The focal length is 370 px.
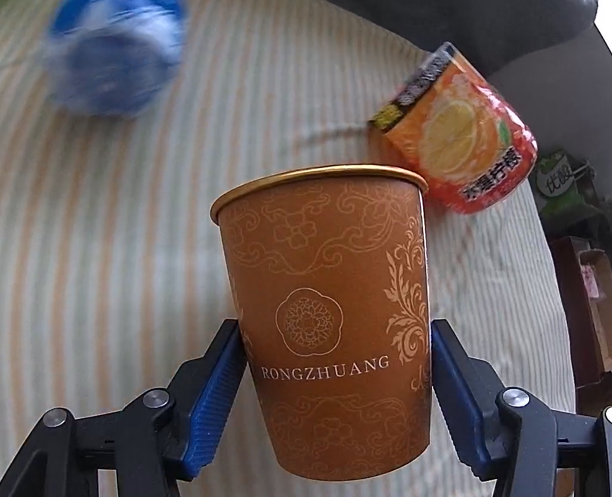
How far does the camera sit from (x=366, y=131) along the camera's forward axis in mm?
243

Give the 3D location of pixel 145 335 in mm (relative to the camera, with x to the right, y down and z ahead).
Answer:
(-65, 36, 136)

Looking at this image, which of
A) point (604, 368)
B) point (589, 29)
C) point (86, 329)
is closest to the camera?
point (86, 329)

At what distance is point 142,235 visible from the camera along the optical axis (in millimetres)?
148

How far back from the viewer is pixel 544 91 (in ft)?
1.423

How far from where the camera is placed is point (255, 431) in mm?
145

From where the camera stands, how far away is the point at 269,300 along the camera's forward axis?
9.3cm

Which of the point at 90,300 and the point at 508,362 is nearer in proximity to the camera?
the point at 90,300

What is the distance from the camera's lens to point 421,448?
96 mm

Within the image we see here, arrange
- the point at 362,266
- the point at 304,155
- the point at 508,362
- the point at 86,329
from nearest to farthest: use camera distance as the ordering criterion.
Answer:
the point at 362,266 < the point at 86,329 < the point at 304,155 < the point at 508,362

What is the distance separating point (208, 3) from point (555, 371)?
0.426m

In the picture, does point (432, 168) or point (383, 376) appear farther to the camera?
point (432, 168)

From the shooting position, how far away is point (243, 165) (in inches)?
7.30

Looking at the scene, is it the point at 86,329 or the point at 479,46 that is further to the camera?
the point at 479,46

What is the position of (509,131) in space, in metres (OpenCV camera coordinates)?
(0.127, -0.073, 0.197)

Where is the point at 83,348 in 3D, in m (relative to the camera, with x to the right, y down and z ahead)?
(-0.088, 0.040, 0.121)

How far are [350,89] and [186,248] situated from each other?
0.171 meters

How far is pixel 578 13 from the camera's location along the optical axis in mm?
279

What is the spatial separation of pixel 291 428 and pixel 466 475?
0.177m

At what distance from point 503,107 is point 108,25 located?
22.5 centimetres

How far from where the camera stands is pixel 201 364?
0.092 metres

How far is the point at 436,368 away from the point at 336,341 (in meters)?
0.038

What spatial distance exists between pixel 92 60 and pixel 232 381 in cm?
12.6
